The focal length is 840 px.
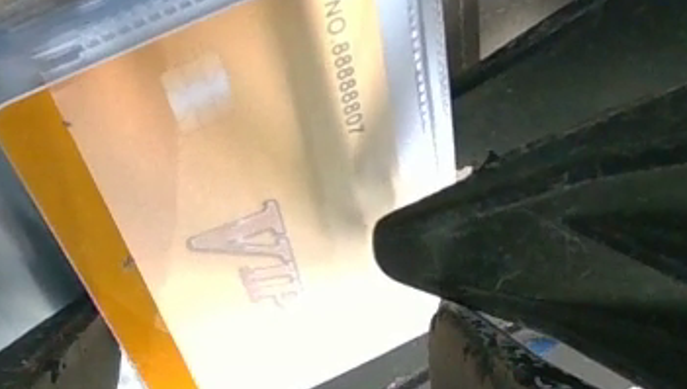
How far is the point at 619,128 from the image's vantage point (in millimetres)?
106

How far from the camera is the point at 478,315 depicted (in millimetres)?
131

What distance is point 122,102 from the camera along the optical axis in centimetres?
11.4

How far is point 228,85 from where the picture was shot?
0.121 meters

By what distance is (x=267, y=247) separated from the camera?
14.1cm

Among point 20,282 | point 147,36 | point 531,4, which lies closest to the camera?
point 147,36

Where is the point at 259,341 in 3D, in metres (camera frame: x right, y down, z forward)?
(-0.016, 0.027, 0.152)

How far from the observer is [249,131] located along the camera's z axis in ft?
0.416

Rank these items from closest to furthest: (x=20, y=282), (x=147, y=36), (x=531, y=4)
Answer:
1. (x=147, y=36)
2. (x=20, y=282)
3. (x=531, y=4)

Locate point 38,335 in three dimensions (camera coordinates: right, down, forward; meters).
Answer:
(-0.043, 0.020, 0.114)

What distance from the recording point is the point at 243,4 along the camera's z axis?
115 millimetres

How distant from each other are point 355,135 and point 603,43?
0.135 feet

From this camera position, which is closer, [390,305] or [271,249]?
[271,249]

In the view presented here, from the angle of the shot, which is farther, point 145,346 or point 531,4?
point 531,4

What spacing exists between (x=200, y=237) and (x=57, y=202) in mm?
24

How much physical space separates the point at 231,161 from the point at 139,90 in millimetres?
20

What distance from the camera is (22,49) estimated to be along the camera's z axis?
105 millimetres

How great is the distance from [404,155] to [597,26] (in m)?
0.037

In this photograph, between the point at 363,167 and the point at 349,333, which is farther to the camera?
the point at 349,333

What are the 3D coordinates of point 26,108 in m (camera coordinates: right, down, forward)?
(-0.042, -0.011, 0.108)

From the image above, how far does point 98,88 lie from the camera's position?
0.366ft

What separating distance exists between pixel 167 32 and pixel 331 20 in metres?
0.025
